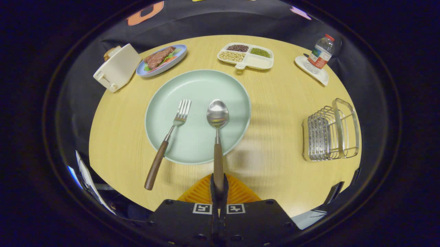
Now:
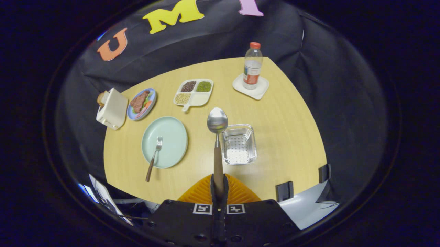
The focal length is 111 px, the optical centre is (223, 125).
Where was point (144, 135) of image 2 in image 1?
[155, 97]
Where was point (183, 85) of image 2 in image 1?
[229, 45]
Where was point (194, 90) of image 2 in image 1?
[248, 52]
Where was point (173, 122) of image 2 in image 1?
[217, 80]
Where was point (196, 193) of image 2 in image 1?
on the gripper
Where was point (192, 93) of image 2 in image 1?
[247, 54]
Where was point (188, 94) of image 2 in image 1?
[241, 53]
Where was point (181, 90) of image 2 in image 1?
[228, 49]
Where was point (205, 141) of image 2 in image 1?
[273, 121]
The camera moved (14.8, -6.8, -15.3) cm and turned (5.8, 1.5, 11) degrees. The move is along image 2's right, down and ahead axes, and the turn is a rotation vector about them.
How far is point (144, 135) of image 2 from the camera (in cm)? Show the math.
Match in image 1: (155, 97)
Lens distortion: too large to triangulate
Estimated depth: about 35.1 cm
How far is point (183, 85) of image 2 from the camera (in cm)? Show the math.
Match in image 1: (229, 45)
Lens distortion: too large to triangulate
Estimated depth: about 47.3 cm
